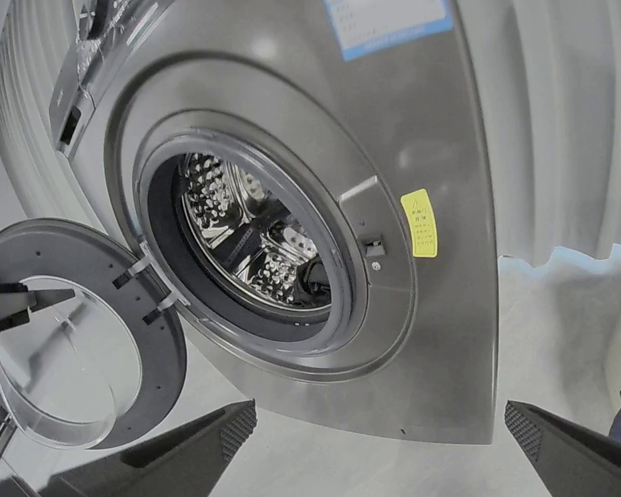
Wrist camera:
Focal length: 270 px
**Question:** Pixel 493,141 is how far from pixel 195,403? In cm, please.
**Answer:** 121.8 centimeters

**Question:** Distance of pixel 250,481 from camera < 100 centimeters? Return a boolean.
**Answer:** true

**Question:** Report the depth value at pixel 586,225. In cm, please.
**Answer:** 51.6 centimeters

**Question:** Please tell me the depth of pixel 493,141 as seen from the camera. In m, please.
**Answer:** 0.578 meters

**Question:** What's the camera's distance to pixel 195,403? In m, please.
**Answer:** 0.813 meters

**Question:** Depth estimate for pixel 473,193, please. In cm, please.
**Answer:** 15.4 centimeters

